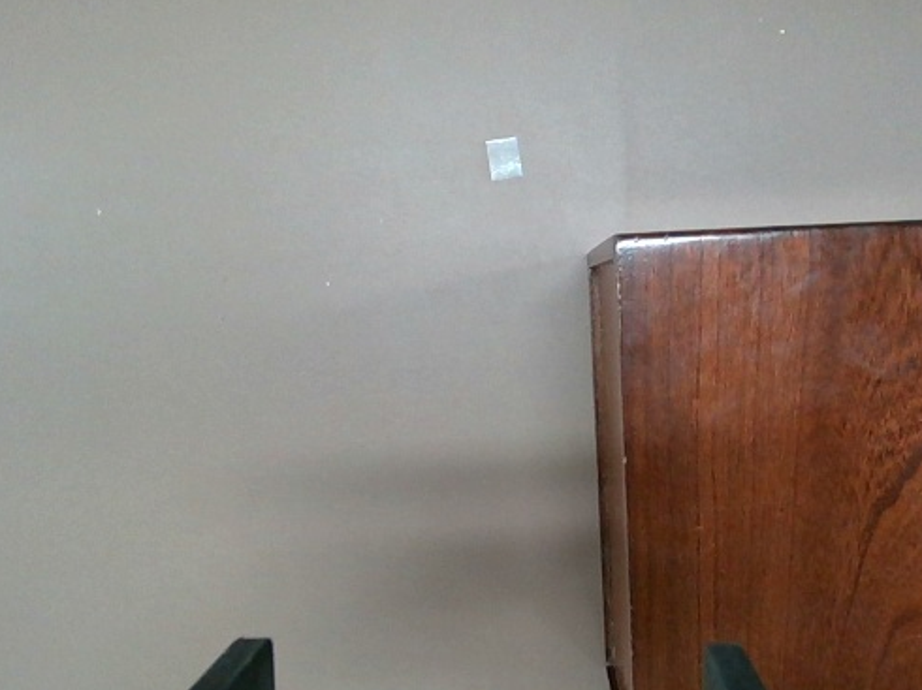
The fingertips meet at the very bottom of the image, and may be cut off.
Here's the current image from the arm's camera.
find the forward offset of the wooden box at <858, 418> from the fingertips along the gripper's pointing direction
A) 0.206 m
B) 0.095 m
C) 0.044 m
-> A) 0.206 m
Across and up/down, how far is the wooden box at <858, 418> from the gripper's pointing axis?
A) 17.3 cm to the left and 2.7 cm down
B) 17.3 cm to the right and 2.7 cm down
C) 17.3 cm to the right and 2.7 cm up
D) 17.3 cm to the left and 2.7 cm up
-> C) 17.3 cm to the right and 2.7 cm up
